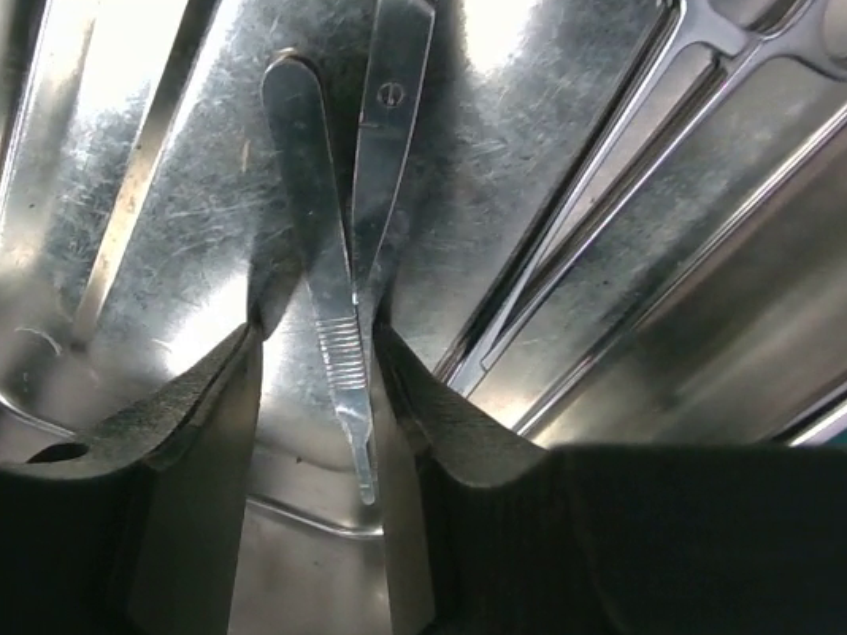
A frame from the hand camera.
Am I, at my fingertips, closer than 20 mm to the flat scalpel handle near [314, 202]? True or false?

False

